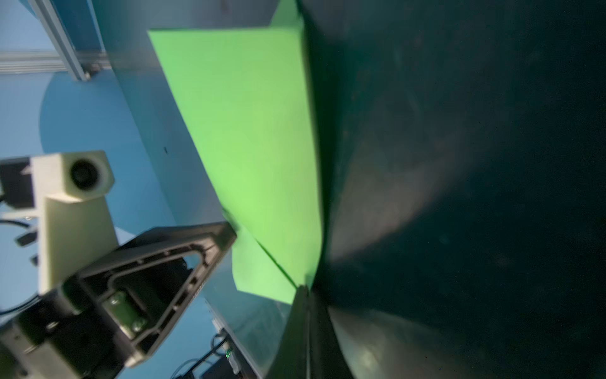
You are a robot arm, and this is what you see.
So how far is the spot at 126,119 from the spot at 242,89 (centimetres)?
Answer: About 73.7 centimetres, straight-line.
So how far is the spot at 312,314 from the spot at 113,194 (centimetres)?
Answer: About 72.2 centimetres, straight-line.
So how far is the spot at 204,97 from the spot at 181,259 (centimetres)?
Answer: About 10.7 centimetres, straight-line.
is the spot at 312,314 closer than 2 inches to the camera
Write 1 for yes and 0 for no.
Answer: 0
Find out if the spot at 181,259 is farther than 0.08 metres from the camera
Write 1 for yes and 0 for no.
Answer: 1
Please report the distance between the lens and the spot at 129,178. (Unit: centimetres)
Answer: The spot at 129,178 sits about 59.5 centimetres away.
